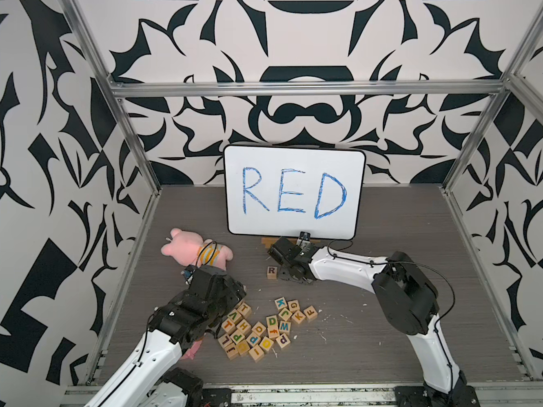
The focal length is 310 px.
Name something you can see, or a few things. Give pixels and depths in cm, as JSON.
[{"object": "aluminium base rail", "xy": [375, 406], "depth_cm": 76.4}, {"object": "wooden block purple P", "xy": [282, 340], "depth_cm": 83.0}, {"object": "wooden block brown K", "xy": [298, 316], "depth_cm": 87.2}, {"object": "wooden block letter F", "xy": [310, 312], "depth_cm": 87.8}, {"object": "wooden block letter J", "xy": [284, 314], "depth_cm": 87.7}, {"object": "wooden block teal K", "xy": [280, 302], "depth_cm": 89.8}]
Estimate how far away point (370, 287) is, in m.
0.546
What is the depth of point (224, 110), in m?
1.022
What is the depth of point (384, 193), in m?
1.244
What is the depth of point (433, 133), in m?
1.095
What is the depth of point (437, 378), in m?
0.635
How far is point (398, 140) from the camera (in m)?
1.121
